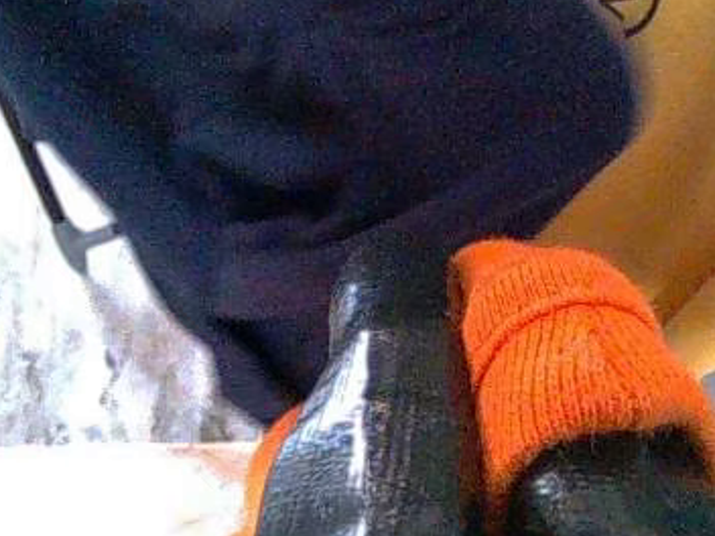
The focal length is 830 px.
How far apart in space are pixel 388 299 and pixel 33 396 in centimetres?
84.6

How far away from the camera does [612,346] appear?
6.2 centimetres

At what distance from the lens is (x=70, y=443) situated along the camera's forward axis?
815 mm

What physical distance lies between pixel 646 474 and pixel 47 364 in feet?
2.852

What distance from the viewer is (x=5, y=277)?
0.907 metres

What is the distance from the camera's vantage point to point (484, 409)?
64 mm

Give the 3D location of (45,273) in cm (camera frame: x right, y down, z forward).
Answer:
(-33.5, 0.5, 90.9)

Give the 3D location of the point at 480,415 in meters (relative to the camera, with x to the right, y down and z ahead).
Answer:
(0.009, 0.011, 0.064)

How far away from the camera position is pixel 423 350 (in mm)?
64

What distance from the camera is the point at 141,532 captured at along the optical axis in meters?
0.770

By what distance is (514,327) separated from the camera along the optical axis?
0.066 metres

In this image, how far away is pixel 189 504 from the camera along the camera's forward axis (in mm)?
782

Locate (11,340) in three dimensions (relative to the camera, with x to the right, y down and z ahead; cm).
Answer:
(-35.4, 7.3, 87.0)

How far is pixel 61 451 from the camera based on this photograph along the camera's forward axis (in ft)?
2.657
